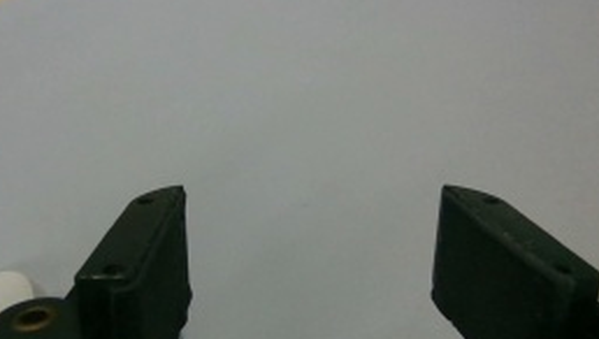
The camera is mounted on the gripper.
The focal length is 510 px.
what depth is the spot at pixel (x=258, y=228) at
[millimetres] 222 mm.
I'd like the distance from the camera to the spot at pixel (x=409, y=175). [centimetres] Maybe 24.0 cm.
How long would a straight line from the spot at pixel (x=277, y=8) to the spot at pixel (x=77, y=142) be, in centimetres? Estimated: 14.3 cm.
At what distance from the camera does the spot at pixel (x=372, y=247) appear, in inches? Depth: 8.6 in.
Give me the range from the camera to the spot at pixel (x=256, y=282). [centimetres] 20.8 cm or so.
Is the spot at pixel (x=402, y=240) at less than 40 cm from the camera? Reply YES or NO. YES.
